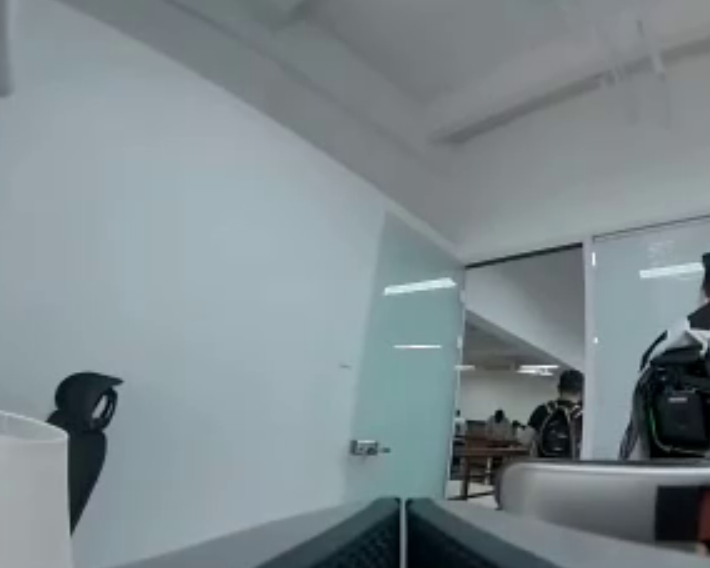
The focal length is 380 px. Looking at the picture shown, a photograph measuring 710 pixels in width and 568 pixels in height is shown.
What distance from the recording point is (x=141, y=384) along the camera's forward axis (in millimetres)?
1295

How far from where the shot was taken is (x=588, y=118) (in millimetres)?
2259

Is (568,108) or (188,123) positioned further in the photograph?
(568,108)

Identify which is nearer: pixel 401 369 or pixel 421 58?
pixel 401 369

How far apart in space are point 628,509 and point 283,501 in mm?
1768

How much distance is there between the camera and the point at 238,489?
1436 mm

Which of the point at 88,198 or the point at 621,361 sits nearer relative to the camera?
the point at 88,198

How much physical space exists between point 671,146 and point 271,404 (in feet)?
8.809

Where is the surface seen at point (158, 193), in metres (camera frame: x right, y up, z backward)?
(-0.804, 0.376, -1.460)

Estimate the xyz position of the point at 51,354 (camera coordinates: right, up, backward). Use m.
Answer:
(-1.057, -0.220, -1.111)

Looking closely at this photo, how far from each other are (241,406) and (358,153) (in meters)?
1.691

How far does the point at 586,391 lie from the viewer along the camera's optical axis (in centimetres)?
171.8

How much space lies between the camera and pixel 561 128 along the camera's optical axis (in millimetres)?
2401

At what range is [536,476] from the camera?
124mm

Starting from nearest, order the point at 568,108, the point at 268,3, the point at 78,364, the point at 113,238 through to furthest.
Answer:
the point at 78,364, the point at 113,238, the point at 268,3, the point at 568,108

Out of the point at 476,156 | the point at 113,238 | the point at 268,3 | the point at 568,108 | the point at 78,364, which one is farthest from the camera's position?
the point at 476,156

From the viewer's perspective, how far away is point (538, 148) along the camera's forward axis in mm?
2497

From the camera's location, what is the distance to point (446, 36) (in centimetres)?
223.9

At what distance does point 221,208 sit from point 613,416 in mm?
2136

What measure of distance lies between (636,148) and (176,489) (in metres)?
3.059

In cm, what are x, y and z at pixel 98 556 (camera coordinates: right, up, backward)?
(-96.0, -96.0, -103.1)

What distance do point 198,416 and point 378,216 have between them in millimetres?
1479

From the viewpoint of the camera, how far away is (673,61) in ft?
6.073
